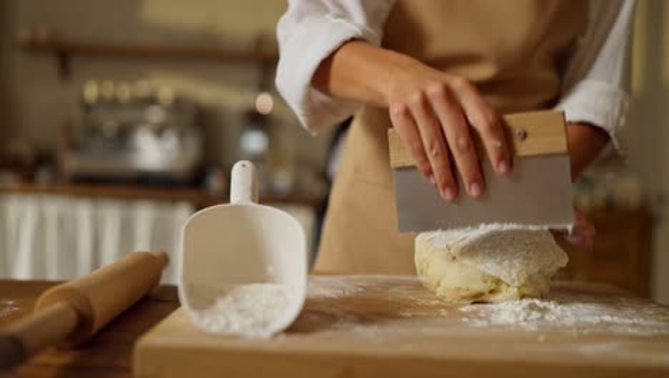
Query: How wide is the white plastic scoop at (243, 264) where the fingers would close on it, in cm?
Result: Roughly 11 centimetres
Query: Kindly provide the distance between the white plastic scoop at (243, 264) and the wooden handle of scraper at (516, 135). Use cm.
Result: Roughly 26 centimetres
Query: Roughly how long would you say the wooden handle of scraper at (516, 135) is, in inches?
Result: Roughly 6 inches
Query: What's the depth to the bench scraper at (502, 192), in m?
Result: Roughly 0.92 metres
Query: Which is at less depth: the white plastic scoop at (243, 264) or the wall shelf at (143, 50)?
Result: The white plastic scoop
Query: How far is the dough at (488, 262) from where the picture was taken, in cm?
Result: Roughly 98 centimetres
